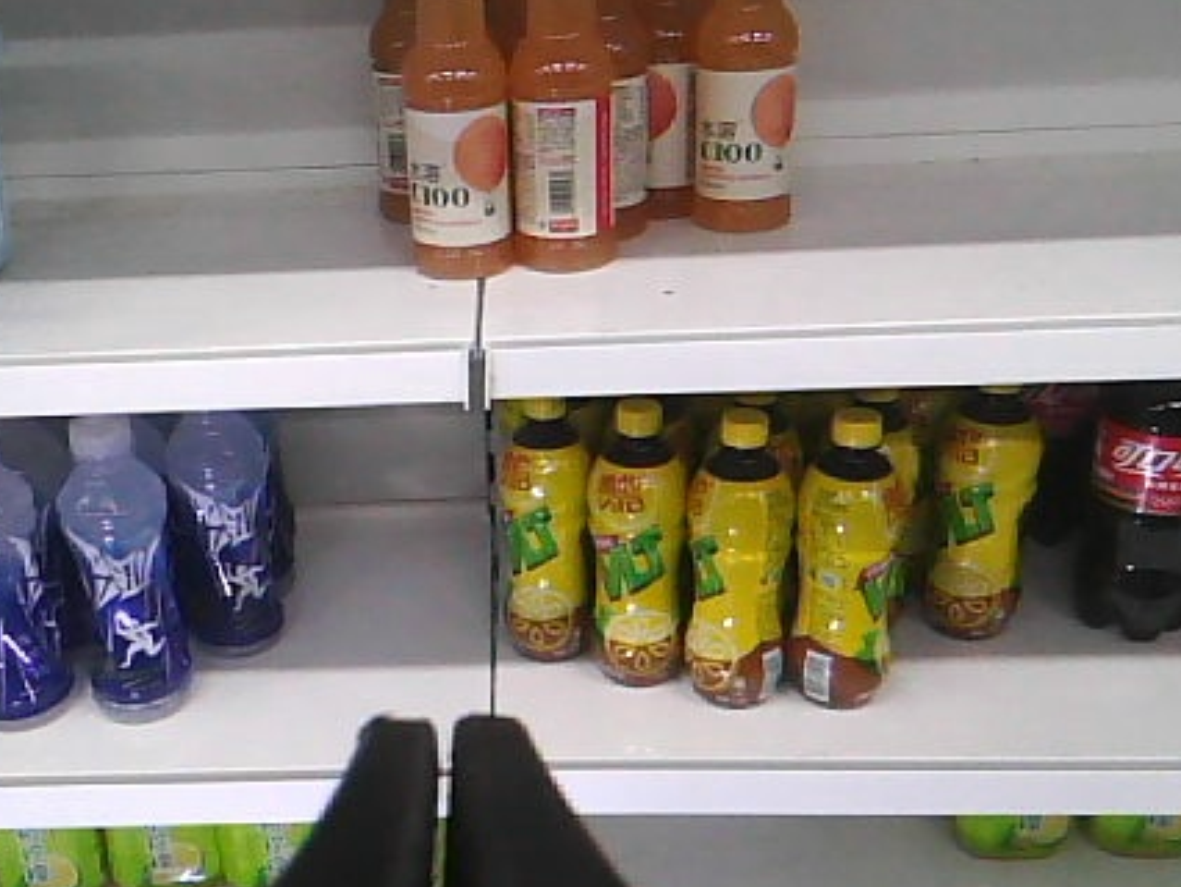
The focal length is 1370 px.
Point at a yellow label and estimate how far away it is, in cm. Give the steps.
Pixel: (844, 516)
Endpoints: (798, 568), (890, 570)
Size in the image = sqrt((890 - 798)^2 + (570 - 568)^2) = 92 px
Actual size: about 5.6 cm
Depth = focal length * actual size / size in the image = 1370 * 5.6 / 92 = 83.4 cm
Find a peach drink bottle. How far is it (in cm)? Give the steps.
Pixel: (456, 76)
Endpoints: (406, 104), (506, 100)
Size in the image = sqrt((506 - 406)^2 + (104 - 100)^2) = 100 px
Actual size: about 5.9 cm
Depth = focal length * actual size / size in the image = 1370 * 5.9 / 100 = 80.8 cm
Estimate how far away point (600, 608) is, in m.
0.946
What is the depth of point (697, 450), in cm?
89.8
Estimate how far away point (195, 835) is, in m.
0.959
